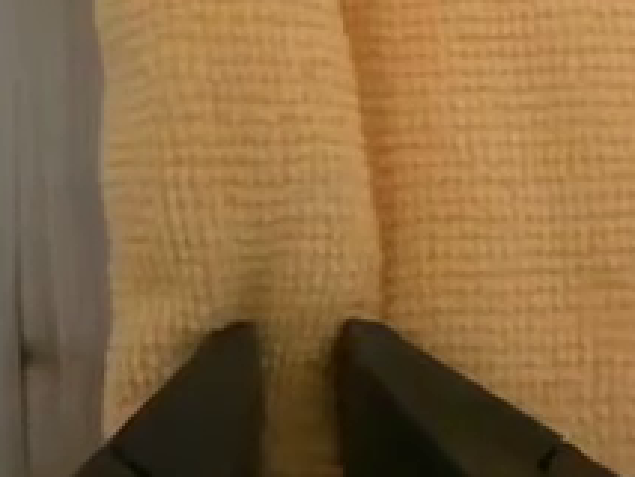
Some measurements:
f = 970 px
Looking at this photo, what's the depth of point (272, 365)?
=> roughly 101 millimeters
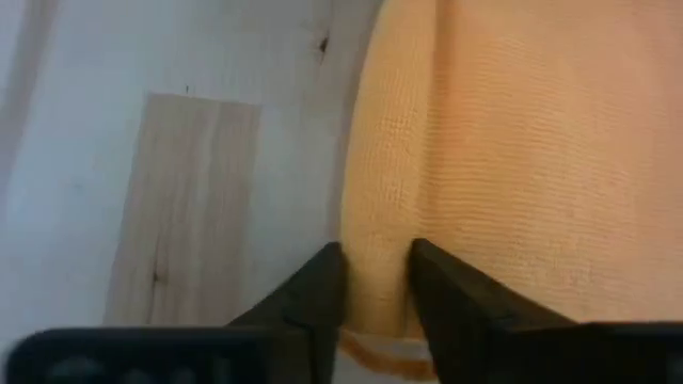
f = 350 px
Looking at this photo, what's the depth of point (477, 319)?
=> roughly 63 millimeters
